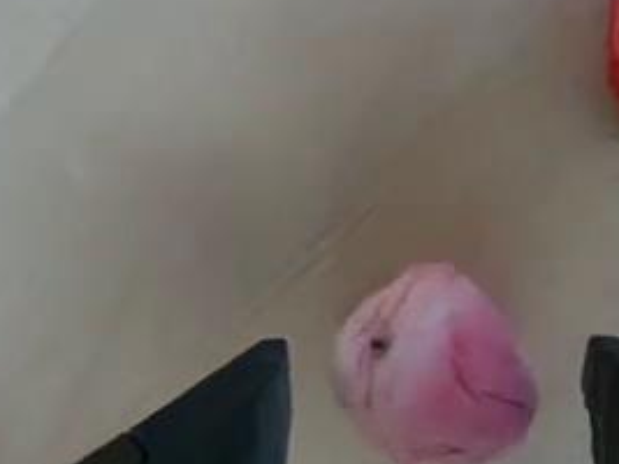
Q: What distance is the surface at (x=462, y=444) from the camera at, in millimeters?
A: roughly 103 millimeters
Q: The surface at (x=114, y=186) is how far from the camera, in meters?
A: roughly 0.118 meters
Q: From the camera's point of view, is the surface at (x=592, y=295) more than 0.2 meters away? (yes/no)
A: no
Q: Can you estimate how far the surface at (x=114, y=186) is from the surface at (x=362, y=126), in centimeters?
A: roughly 4.0 centimeters
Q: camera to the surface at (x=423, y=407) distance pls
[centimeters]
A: roughly 10.1 centimeters
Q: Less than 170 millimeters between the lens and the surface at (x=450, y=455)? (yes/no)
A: yes
